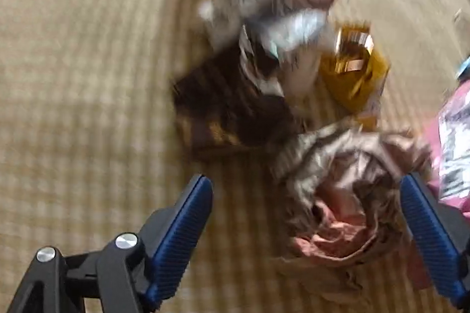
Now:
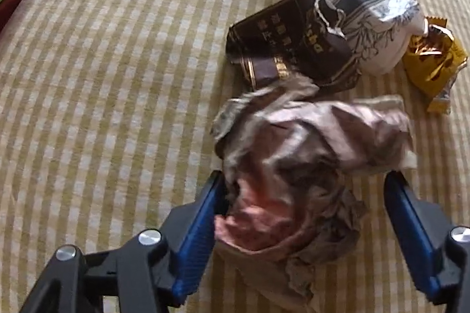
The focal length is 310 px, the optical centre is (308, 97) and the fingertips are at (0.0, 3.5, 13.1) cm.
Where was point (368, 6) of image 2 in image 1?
[272, 32]
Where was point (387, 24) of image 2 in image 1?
[291, 51]
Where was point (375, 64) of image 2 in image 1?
[288, 93]
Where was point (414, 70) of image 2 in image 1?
[336, 88]
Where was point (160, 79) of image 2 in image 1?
[76, 142]
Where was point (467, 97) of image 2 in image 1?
[403, 103]
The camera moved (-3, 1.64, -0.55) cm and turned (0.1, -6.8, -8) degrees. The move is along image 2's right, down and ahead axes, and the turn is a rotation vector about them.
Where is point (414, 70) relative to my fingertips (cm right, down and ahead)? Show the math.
In image 1: (336, 88)
Lens distortion: too large to triangulate
Depth: about 19.5 cm
Right of the camera: about 7.0 cm
Down from the camera: about -1.8 cm
Offset = (right, down, depth) - fingertips = (7.0, -1.8, 19.5) - (0.0, 3.5, 13.1) = (7.0, -5.3, 6.4) cm
Between the fingers? no
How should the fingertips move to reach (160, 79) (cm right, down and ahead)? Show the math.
In image 1: (76, 142)
Lens distortion: too large to triangulate
Depth: about 14.0 cm
Right of the camera: about -7.3 cm
Down from the camera: about -0.9 cm
Offset = (right, down, depth) - fingertips = (-7.3, -0.9, 14.0) - (0.0, 3.5, 13.1) = (-7.3, -4.4, 0.9) cm
Between the fingers? no
